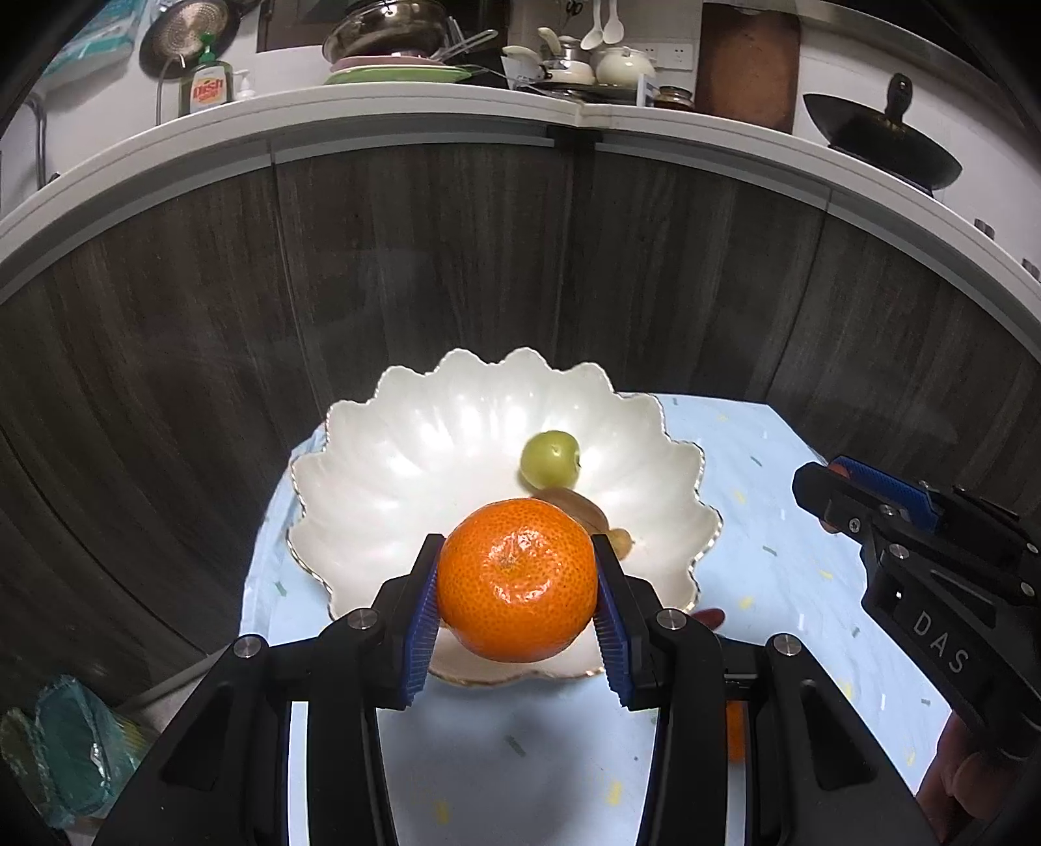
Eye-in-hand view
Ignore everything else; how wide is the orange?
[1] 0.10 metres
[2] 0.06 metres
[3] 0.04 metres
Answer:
3
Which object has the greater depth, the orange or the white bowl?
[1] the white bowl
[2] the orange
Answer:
1
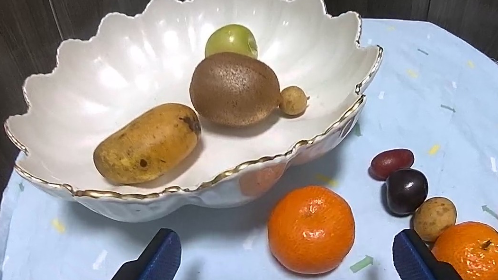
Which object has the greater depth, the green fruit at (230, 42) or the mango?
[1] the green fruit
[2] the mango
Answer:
1
